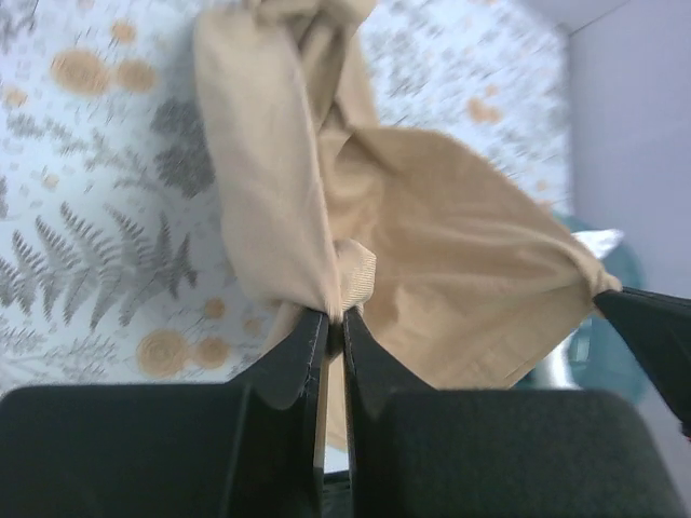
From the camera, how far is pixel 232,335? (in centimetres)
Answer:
38.5
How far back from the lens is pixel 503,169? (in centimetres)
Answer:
63.7
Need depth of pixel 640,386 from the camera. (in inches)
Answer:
25.2
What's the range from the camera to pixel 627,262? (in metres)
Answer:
0.661
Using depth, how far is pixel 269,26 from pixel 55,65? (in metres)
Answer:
0.172
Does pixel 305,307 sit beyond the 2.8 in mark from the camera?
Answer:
yes
